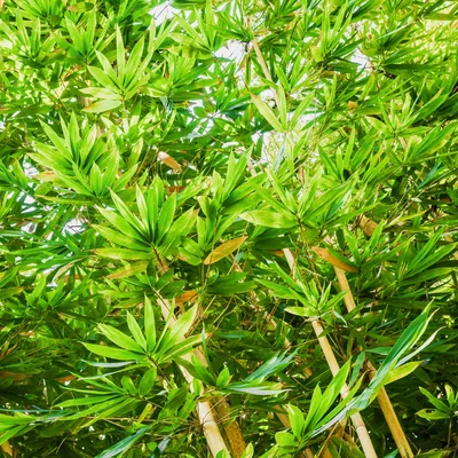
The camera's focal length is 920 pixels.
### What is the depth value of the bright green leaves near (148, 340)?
2.8 m.

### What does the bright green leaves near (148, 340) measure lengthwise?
0.3 m.

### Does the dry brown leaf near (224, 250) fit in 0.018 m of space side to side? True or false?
False.

